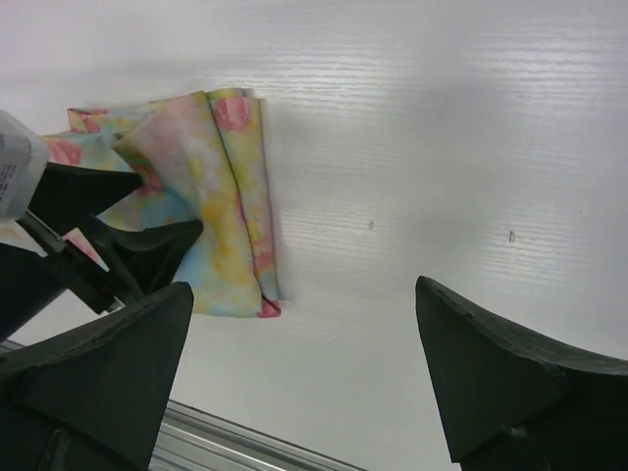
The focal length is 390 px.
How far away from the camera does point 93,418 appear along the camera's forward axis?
8.4cm

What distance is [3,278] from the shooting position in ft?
0.694

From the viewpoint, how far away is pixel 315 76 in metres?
0.258

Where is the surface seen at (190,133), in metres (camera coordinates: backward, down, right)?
(-0.281, -0.076, -0.091)

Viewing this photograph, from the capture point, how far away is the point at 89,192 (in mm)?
286

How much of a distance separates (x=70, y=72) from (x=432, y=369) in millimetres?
386

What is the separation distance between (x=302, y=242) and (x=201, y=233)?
0.266 feet

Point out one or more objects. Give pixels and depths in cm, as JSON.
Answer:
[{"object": "floral skirt", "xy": [221, 196], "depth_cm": 29.1}]

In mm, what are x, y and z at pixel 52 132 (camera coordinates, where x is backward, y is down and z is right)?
(-376, -103, -258)

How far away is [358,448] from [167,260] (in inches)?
9.38

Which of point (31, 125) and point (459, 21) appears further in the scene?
point (31, 125)

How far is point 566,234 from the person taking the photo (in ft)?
0.752

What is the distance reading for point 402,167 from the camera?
0.835ft

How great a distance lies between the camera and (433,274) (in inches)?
10.62

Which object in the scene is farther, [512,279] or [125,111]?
[125,111]

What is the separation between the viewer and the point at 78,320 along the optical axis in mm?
456

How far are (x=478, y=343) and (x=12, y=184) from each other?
0.194m

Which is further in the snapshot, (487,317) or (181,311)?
(181,311)
